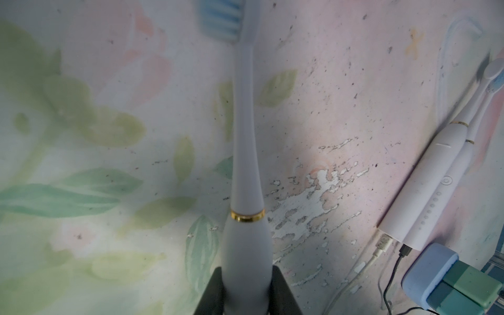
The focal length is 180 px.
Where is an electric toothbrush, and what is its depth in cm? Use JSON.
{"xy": [228, 17], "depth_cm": 8.9}
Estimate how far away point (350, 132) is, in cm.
14.8
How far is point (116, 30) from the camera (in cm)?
7.5
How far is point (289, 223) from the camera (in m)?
0.150
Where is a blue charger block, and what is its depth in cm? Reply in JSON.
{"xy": [434, 261], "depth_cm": 28.4}
